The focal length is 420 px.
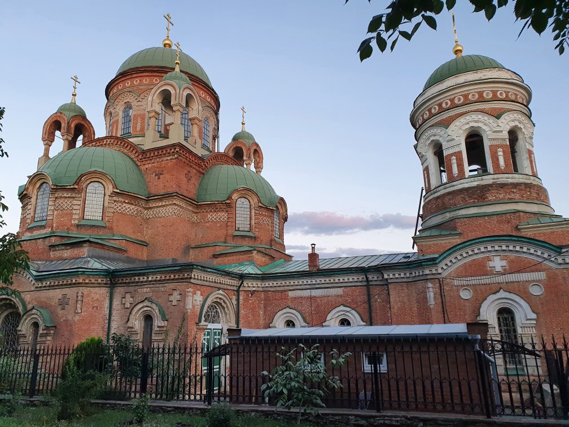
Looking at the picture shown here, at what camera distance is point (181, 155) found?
19.1 meters

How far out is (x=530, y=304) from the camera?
476 inches

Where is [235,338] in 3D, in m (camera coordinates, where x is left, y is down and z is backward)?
(1.10, 2.82, -9.52)

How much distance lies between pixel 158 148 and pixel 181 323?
8.99 metres

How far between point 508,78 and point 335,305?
10.4 m

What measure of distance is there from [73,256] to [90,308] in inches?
102

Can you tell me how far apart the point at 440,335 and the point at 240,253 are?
11341mm

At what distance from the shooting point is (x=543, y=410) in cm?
684

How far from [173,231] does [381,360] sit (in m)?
11.7

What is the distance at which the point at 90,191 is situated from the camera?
676 inches

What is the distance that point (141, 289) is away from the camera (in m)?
14.5

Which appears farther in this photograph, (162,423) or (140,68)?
(140,68)

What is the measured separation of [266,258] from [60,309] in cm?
835

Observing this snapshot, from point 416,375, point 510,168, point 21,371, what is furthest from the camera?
point 510,168

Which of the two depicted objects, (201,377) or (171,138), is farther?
(171,138)

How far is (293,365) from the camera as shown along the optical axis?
7121 millimetres

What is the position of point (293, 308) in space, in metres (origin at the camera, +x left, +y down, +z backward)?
(-0.36, 3.66, -16.22)

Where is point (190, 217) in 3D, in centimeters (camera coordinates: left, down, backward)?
(423, 17, -1898)

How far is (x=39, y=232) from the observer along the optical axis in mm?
17031

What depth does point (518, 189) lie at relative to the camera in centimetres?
1430

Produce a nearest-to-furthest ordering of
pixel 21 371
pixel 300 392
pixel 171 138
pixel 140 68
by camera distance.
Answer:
pixel 300 392, pixel 21 371, pixel 171 138, pixel 140 68

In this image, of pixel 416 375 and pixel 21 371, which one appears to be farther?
pixel 21 371

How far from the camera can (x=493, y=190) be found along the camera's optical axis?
14352mm
